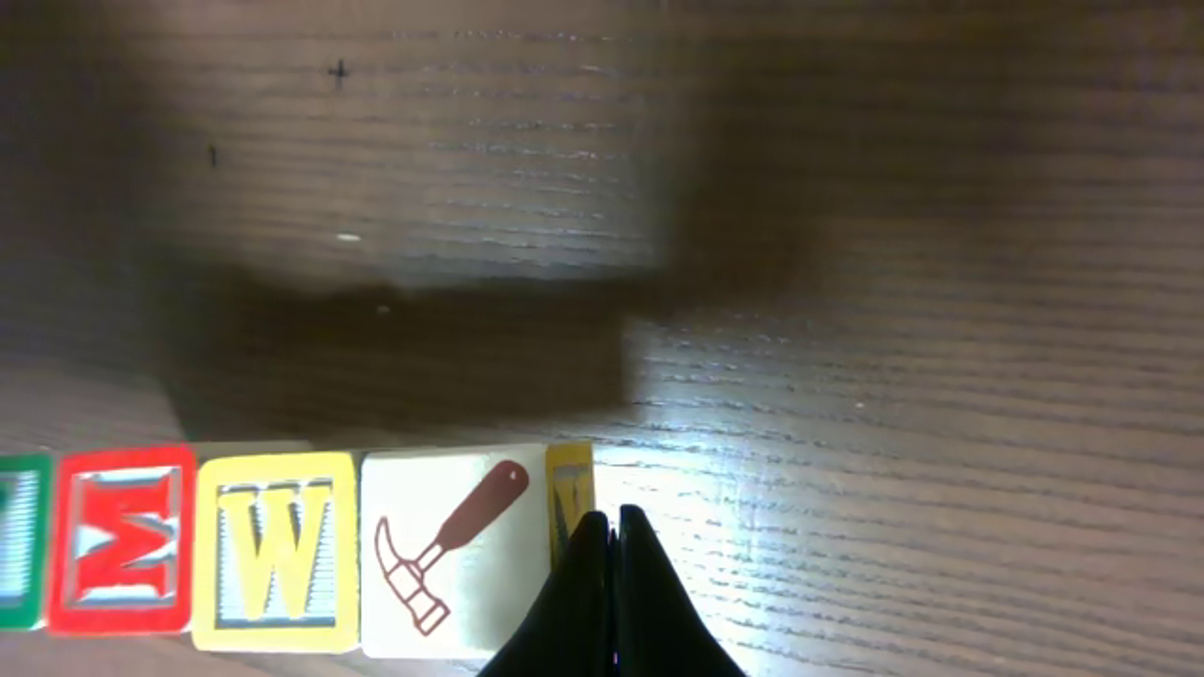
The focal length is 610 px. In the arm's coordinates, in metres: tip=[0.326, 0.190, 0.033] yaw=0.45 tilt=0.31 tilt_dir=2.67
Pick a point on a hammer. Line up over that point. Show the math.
Hammer: pixel (503, 482)
Spot straight below the gripper: (633, 456)
Offset right in the picture ≈ -0.011 m
Offset up in the picture ≈ 0.015 m, after correcting for the viewing angle (in raw pixels, the point is below the landing spot)
Picture right, in the arm's axes = (cos(yaw), sin(yaw)) = (cos(0.45), sin(0.45)) = (0.900, 0.435)
Picture up, in the arm's axes = (-sin(yaw), cos(yaw)) = (-0.435, 0.900)
Move = offset right * picture right + offset up * picture up = -0.011 * (0.900, 0.435) + 0.015 * (-0.435, 0.900) = (-0.016, 0.009) m
Goal = tip + move = (0.326, 0.190) + (-0.016, 0.009) = (0.310, 0.199) m
Length of the move = sqrt((-0.016)^2 + 0.009^2) = 0.018 m
Lined up to begin with (within 0.02 m)? 0.018 < 0.02, so yes
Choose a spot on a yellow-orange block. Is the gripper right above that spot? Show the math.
Yellow-orange block: pixel (277, 523)
Spot straight below the gripper: (633, 456)
Offset right in the picture ≈ -0.045 m
Offset up in the picture ≈ 0.008 m, after correcting for the viewing angle (in raw pixels, the point is below the landing spot)
Picture right, in the arm's axes = (cos(yaw), sin(yaw)) = (cos(0.45), sin(0.45)) = (0.900, 0.435)
Picture up, in the arm's axes = (-sin(yaw), cos(yaw)) = (-0.435, 0.900)
Move = offset right * picture right + offset up * picture up = -0.045 * (0.900, 0.435) + 0.008 * (-0.435, 0.900) = (-0.044, -0.012) m
Goal = tip + move = (0.326, 0.190) + (-0.044, -0.012) = (0.282, 0.178) m
Length of the move = sqrt((-0.044)^2 + (-0.012)^2) = 0.046 m
Lined up (within 0.02 m)? 0.046 >= 0.02, so no
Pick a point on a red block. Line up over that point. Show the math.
Red block: pixel (126, 488)
Spot straight below the gripper: (633, 456)
Offset right in the picture ≈ -0.073 m
Offset up in the picture ≈ 0.011 m, after correcting for the viewing angle (in raw pixels, the point is below the landing spot)
Picture right, in the arm's axes = (cos(yaw), sin(yaw)) = (cos(0.45), sin(0.45)) = (0.900, 0.435)
Picture up, in the arm's axes = (-sin(yaw), cos(yaw)) = (-0.435, 0.900)
Move = offset right * picture right + offset up * picture up = -0.073 * (0.900, 0.435) + 0.011 * (-0.435, 0.900) = (-0.070, -0.022) m
Goal = tip + move = (0.326, 0.190) + (-0.070, -0.022) = (0.256, 0.168) m
Length of the move = sqrt((-0.070)^2 + (-0.022)^2) = 0.073 m
Lined up to begin with (within 0.02 m)? 0.073 >= 0.02, so no
